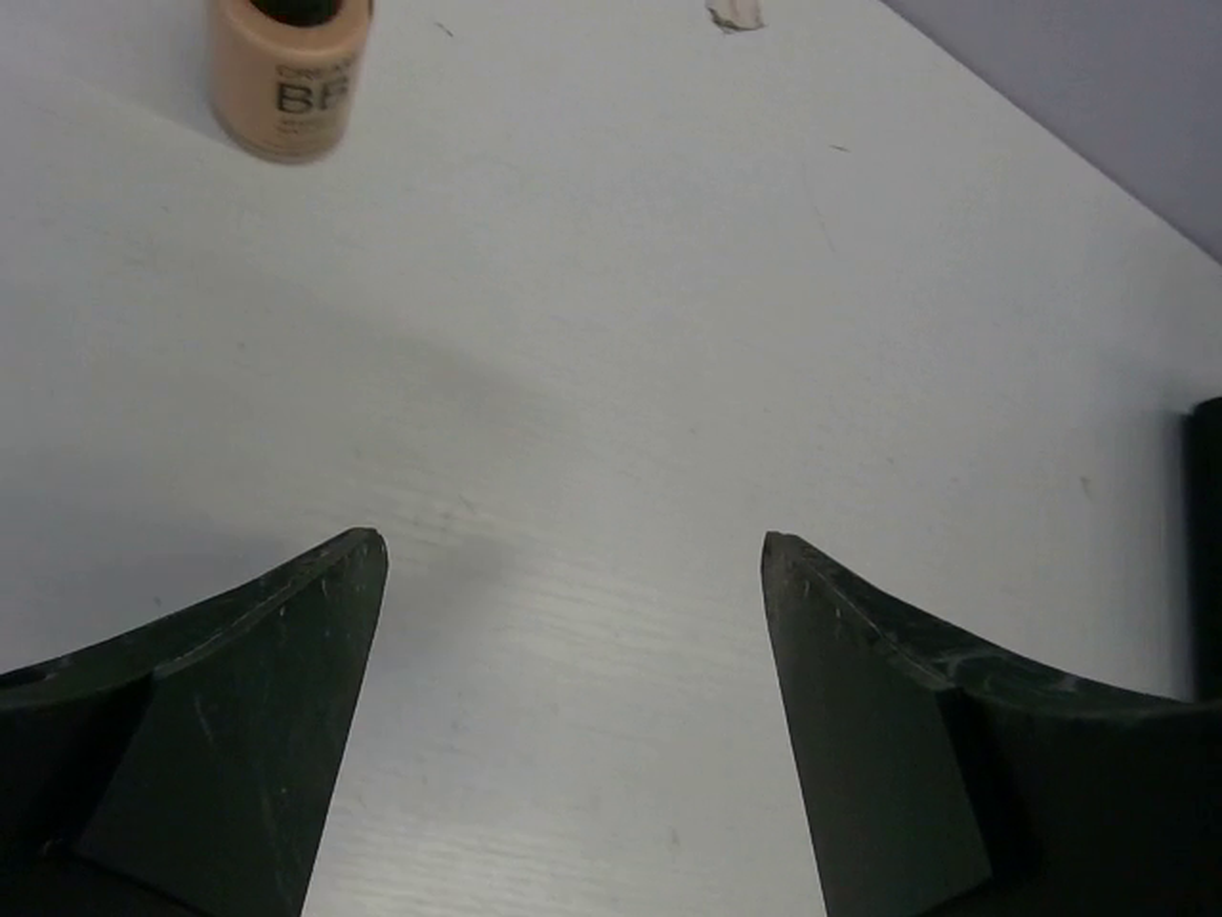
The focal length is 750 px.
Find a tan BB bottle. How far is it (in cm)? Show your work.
Location: (293, 79)
Edge pixels: (210, 82), (356, 82)
Span in pixels = 356 - 210 = 146 px
Actual span ≈ 3.7 cm
Distance from the camera = focal length · actual span / span in pixels = 750 · 3.7 / 146 = 19.0 cm
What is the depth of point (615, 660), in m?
0.238
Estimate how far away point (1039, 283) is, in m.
0.351
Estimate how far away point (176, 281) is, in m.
0.198
